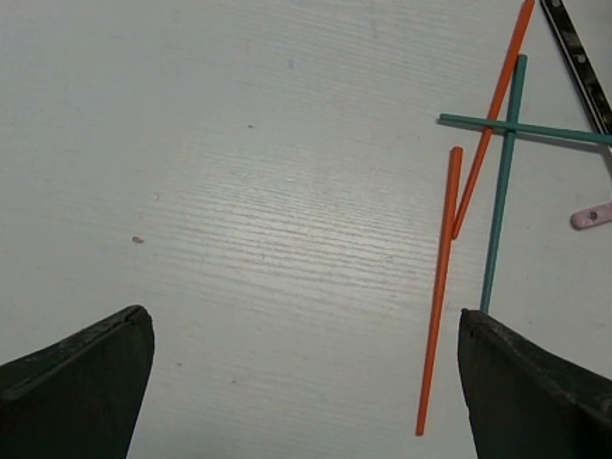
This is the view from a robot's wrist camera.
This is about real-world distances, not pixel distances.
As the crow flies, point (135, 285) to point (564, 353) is 276 mm.
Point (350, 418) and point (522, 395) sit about 247 mm from each other.
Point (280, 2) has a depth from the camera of 382 mm.
